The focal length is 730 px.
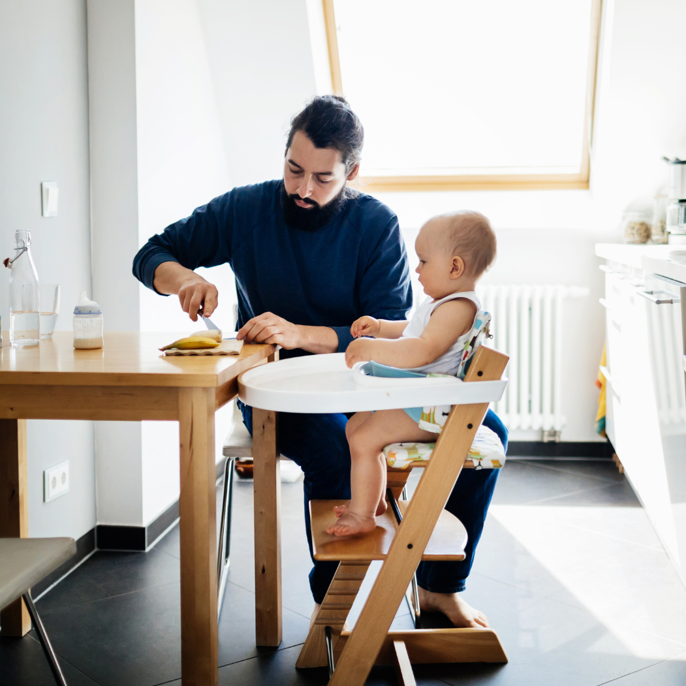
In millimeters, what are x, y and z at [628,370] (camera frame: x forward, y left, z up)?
(2687, -1051, -101)

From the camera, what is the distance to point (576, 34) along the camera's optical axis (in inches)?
134

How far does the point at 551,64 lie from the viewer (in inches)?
138

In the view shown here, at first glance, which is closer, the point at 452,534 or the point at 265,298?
the point at 452,534

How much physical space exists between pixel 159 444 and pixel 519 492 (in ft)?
4.92

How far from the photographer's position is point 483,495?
182cm

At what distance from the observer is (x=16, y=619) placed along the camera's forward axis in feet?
6.03

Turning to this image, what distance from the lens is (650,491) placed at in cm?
239

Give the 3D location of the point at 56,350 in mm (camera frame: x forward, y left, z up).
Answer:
(1530, 601, -15)

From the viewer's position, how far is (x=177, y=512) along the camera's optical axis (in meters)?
2.76

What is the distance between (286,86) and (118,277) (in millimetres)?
1280

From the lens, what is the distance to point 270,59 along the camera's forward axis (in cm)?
307

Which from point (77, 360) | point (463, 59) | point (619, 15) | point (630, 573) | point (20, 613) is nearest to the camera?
point (77, 360)

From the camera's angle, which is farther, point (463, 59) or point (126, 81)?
point (463, 59)

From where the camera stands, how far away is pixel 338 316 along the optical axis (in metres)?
2.01

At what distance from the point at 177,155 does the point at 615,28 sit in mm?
1833

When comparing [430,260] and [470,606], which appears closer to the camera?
[430,260]

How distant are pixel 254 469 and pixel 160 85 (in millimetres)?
1507

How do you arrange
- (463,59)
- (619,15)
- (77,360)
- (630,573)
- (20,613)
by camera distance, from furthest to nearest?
(463,59)
(619,15)
(630,573)
(20,613)
(77,360)

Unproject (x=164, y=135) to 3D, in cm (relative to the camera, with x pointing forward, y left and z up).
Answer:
(257, 63, 73)

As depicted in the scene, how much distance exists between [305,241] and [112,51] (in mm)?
956

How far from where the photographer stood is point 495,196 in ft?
11.9

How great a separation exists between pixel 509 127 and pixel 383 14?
2.72 feet
